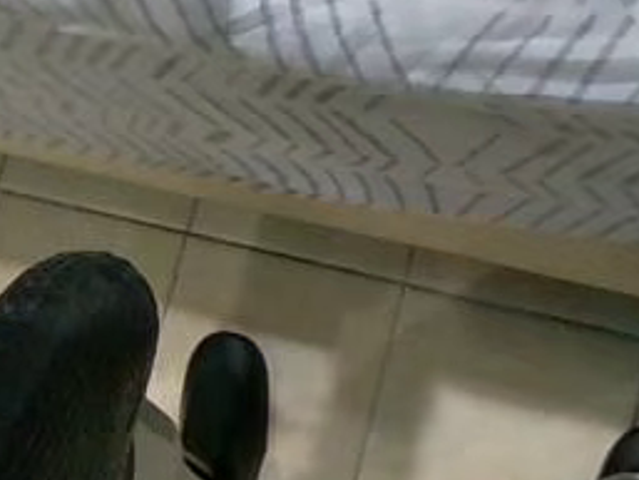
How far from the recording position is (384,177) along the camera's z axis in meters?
0.46

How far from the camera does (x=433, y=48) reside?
1.104 ft

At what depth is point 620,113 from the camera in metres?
0.32

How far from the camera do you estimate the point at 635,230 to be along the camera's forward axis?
1.439 ft

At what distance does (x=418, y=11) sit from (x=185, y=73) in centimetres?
11.0

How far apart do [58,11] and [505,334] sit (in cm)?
44.9

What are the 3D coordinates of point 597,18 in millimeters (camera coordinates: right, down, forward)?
(89, -71, 314)

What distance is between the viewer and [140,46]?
391 mm

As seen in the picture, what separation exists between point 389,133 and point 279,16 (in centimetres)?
7.1

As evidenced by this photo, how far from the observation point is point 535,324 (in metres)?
0.73

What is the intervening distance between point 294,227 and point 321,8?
459mm

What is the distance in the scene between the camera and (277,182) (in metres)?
0.53

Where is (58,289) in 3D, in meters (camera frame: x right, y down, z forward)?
(-0.023, 0.004, 0.090)

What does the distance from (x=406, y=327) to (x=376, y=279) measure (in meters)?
0.04

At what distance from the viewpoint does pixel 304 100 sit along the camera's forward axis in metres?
0.39

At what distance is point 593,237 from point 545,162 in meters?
0.10

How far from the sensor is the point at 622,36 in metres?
0.31

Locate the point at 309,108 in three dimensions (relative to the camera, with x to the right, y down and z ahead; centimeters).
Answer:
(-0.3, -5.2, 39.9)
